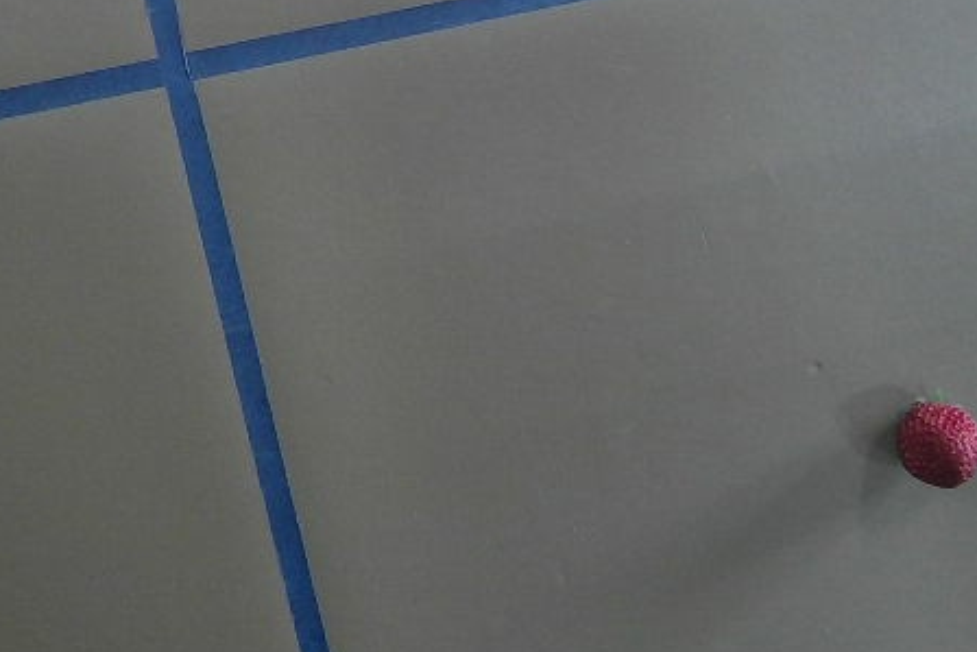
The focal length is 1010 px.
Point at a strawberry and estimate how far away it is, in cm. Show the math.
Pixel: (943, 441)
Edge pixels: (942, 404), (942, 487)
Apparent size = 487 - 404 = 83 px
Actual size: about 3.0 cm
Depth = focal length * actual size / apparent size = 1010 * 3.0 / 83 = 36.5 cm
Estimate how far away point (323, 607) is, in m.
0.363
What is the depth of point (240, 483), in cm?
35.7
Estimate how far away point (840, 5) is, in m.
0.383
